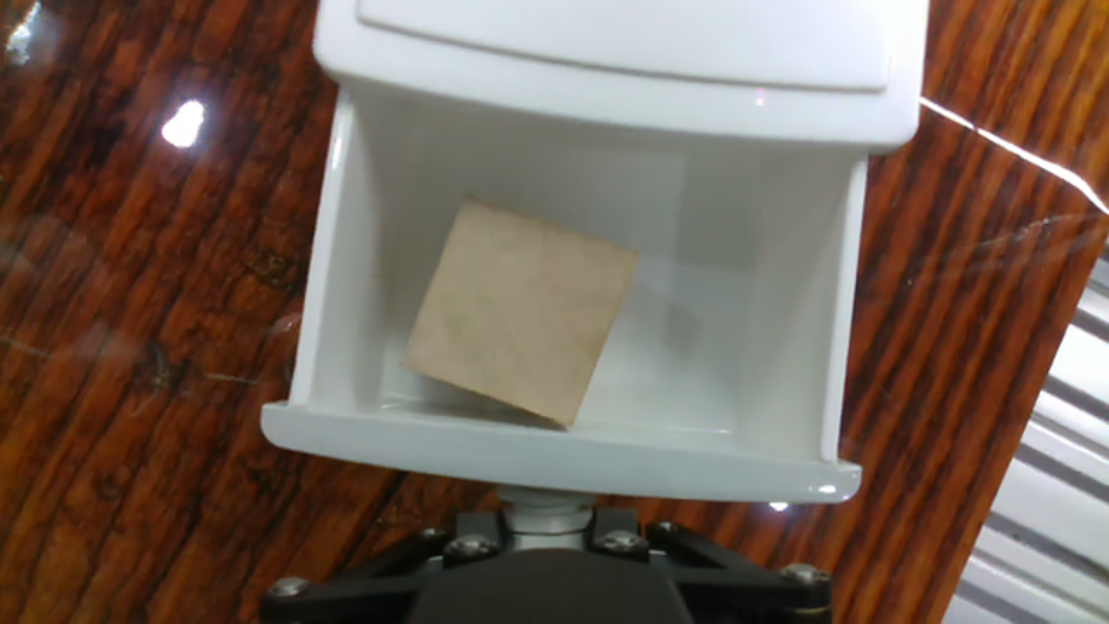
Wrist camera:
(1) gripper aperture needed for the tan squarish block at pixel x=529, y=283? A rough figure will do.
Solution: 0.06 m
